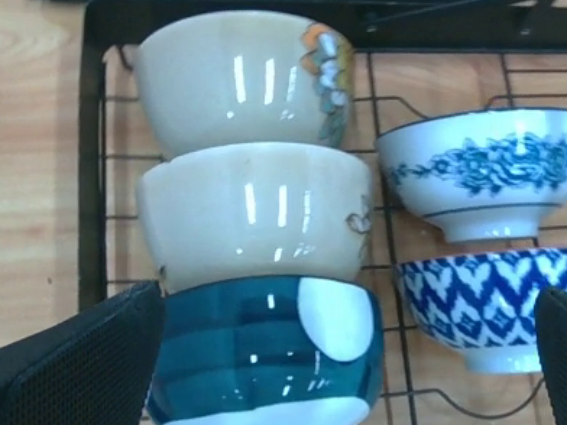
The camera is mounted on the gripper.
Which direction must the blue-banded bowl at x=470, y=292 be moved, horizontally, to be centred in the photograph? left
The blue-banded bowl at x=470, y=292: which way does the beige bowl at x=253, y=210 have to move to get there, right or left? right
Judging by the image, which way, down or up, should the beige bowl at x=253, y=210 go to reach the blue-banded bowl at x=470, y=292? down
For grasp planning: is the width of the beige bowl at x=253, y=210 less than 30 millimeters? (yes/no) no
